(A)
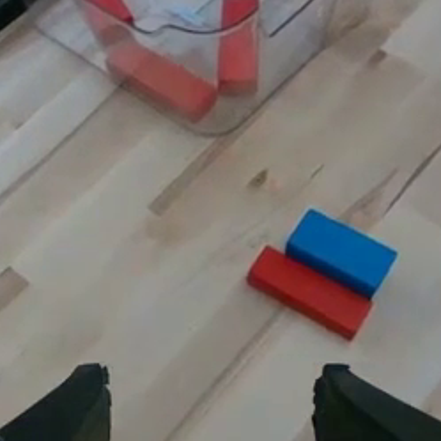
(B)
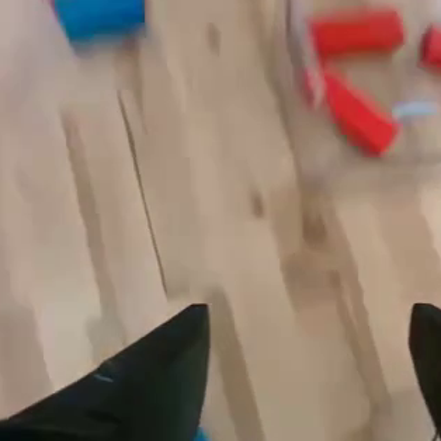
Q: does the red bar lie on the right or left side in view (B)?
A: Right
